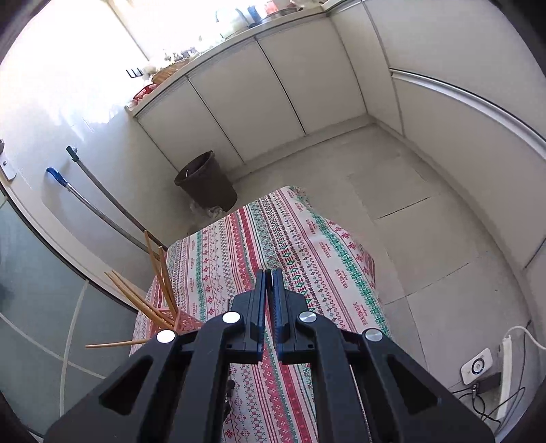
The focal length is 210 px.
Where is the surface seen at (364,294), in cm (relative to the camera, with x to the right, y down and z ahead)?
(14.8, 10.7, 29.0)

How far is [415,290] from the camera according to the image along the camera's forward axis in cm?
45.4

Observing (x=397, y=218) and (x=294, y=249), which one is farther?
(x=397, y=218)

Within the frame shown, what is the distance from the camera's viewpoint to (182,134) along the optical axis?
106.6cm

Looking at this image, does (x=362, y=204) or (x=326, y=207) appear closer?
(x=362, y=204)

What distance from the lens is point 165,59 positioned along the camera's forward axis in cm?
112.3

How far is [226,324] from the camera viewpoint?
0.073 m

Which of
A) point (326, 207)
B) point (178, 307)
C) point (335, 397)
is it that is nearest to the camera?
point (335, 397)

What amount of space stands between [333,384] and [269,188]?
1089 mm

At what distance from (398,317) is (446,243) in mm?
280

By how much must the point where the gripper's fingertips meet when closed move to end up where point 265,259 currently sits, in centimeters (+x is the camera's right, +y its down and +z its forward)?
(-0.9, 3.2, 29.1)

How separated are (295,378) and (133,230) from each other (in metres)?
0.841

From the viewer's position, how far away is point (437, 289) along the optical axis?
417 mm

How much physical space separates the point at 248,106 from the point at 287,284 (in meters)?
0.977

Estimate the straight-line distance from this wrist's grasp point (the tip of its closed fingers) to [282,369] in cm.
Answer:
23.0

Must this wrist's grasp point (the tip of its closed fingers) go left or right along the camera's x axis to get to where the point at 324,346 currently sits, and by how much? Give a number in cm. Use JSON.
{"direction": "right", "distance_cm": 1.8}

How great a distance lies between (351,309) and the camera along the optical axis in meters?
0.283

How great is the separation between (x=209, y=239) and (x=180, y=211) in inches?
26.80

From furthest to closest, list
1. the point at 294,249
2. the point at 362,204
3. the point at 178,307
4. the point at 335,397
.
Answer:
1. the point at 362,204
2. the point at 294,249
3. the point at 178,307
4. the point at 335,397

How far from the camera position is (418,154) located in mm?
720

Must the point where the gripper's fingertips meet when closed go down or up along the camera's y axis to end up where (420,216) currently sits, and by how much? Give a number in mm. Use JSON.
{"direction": "up", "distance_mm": 66}

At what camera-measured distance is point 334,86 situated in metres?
0.912

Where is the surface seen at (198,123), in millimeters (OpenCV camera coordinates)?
(-398, -572, 1033)

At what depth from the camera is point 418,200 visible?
0.625 meters

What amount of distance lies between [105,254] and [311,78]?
4.046 ft

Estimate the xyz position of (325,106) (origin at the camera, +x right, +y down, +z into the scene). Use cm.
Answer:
(31.1, -65.6, 100.0)

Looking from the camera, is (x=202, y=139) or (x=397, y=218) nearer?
(x=397, y=218)
